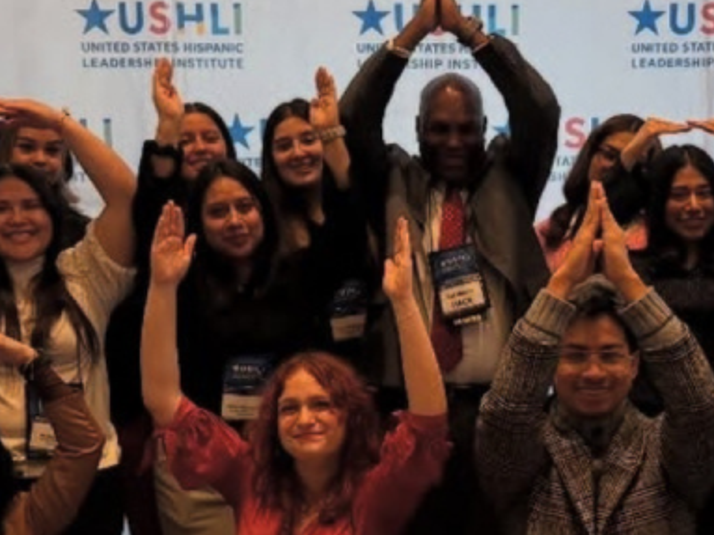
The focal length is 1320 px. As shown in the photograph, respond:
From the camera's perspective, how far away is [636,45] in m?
4.50

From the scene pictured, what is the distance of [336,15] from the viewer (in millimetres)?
4594

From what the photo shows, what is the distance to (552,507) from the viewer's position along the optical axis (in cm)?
240

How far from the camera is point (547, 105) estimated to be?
3.10 m

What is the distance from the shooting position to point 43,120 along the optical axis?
10.1 ft

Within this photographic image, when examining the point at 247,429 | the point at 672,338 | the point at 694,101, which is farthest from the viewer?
the point at 694,101

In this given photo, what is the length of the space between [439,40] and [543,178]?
165 centimetres

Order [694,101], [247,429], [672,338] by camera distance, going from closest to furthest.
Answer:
[672,338] → [247,429] → [694,101]

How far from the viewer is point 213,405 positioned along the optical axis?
3025mm

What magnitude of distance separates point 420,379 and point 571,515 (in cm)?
37

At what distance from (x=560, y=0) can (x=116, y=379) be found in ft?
7.21

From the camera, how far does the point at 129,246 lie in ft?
10.2

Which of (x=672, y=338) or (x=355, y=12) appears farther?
(x=355, y=12)

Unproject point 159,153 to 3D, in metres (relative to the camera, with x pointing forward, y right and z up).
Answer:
(3.29, -0.47, 0.27)

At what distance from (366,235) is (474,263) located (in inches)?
11.1

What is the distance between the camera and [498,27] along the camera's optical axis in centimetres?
456

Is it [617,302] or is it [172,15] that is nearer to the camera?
[617,302]

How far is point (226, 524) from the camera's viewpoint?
3.22 metres

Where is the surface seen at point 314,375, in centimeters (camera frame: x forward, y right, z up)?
(246, -7, -20)

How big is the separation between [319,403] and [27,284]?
878 millimetres

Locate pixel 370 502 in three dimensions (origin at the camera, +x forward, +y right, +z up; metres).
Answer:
(2.41, 0.03, -0.43)

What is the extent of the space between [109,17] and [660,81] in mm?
1885
